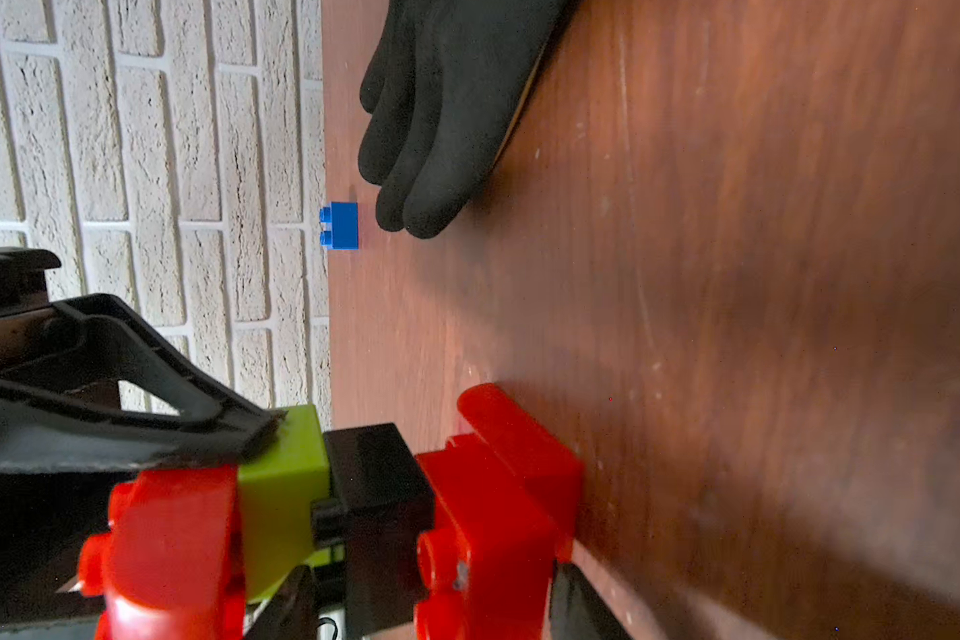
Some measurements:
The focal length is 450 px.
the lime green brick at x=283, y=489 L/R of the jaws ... Left
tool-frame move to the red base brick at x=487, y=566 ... Right: 0.9 cm, then up: 1.1 cm, then back: 0.3 cm
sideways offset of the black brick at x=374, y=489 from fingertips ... Left: 1.5 cm
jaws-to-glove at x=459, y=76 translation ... Right: 0.4 cm, then up: 9.0 cm, then forward: 5.9 cm
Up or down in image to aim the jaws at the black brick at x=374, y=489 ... Up
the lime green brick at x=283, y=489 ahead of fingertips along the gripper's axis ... 1.9 cm
